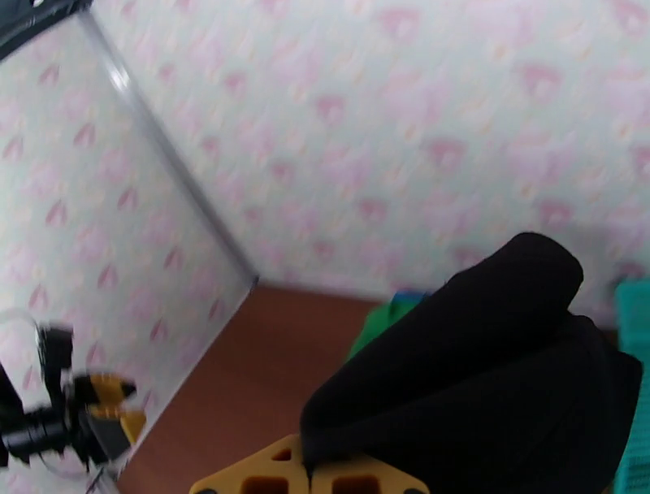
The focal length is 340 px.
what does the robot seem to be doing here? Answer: picking up or moving some fabric
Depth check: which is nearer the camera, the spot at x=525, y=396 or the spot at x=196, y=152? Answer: The spot at x=525, y=396
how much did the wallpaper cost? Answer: i can't tell the price of the wallpaper from a photo.
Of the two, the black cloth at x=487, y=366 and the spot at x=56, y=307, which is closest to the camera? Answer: The black cloth at x=487, y=366
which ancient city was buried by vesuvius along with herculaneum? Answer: pompeii
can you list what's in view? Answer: black cloth, yellow gripper fingers, another robot arm, something green, a teal item at the right edge, brown surface, patterned walls
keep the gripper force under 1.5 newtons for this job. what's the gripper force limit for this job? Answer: the gripper force should stay under 1.5 newtons.
